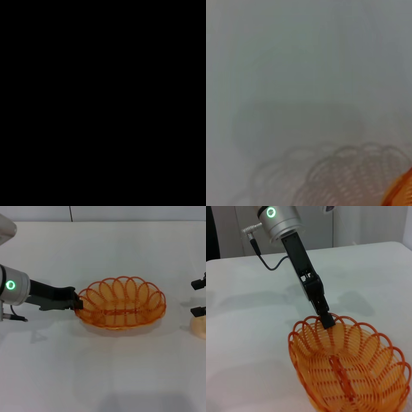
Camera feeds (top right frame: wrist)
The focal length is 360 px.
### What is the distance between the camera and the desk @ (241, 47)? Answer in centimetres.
26.0 centimetres

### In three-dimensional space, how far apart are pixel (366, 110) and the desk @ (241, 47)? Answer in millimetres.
138 millimetres

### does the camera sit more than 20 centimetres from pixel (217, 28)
yes

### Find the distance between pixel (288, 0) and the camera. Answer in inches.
12.3 inches

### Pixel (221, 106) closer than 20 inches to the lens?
yes

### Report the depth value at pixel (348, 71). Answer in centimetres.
33.9 centimetres

